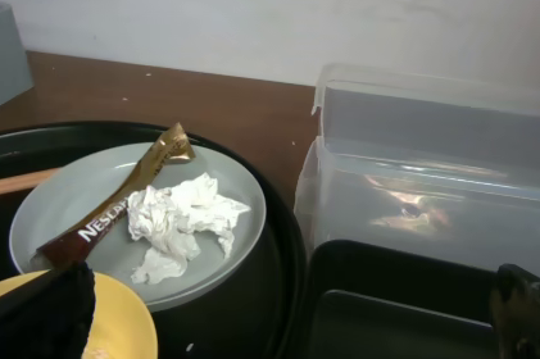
With the plate at pixel (64, 198) as the destination, does the yellow bowl at pixel (121, 335) travel closer to the camera or farther from the camera? Farther
Does the brown wrapper lie more than 20in away from the gripper's fingertips in a direct line? No
On screen, relative to the yellow bowl at pixel (121, 335), is the brown wrapper up or down? Up
The yellow bowl at pixel (121, 335) right or left of gripper? Left
Is the end effector's horizontal position to the right of the plate at pixel (64, 198)? Yes
Should the yellow bowl at pixel (121, 335) go down or up in the frame in order to reach the plate at pixel (64, 198)? Up
